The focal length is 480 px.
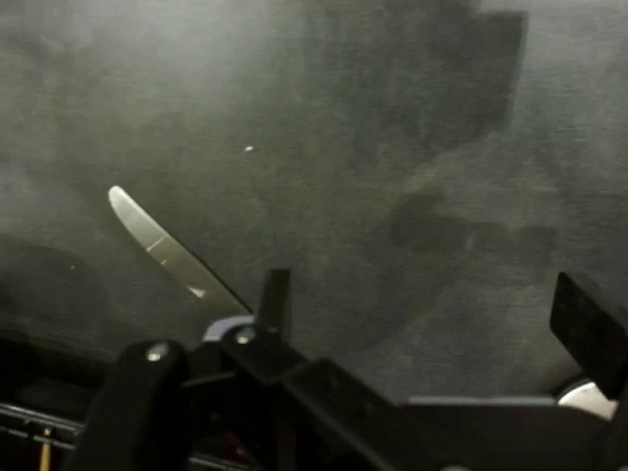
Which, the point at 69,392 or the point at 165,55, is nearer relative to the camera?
the point at 165,55

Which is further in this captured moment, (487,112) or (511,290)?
(511,290)

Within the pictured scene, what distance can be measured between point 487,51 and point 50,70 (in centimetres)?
19.0

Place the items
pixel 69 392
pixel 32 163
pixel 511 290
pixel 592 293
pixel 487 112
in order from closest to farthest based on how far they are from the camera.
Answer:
1. pixel 592 293
2. pixel 487 112
3. pixel 511 290
4. pixel 32 163
5. pixel 69 392

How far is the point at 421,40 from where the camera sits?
183 millimetres

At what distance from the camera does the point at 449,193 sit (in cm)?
20.7

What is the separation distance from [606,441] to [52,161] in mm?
254

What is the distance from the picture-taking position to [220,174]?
227 millimetres

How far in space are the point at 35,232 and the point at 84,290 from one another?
0.040m

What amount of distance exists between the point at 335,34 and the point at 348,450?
0.160 metres

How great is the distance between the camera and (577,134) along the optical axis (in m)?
0.185

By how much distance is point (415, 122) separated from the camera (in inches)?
7.75

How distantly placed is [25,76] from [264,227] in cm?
12.9

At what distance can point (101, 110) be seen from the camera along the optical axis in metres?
0.227

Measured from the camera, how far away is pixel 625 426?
76mm

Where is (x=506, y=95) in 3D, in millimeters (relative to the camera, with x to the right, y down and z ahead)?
(76, -55, 185)

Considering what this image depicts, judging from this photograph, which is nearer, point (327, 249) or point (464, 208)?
point (464, 208)

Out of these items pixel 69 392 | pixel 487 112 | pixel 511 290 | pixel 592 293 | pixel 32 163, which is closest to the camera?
pixel 592 293

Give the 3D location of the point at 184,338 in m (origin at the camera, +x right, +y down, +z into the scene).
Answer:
(-0.073, 0.058, 0.276)

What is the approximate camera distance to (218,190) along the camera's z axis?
23.1 centimetres

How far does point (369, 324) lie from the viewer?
0.806ft

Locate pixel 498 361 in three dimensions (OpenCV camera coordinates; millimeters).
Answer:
(93, 64, 239)

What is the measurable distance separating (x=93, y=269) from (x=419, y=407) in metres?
0.226
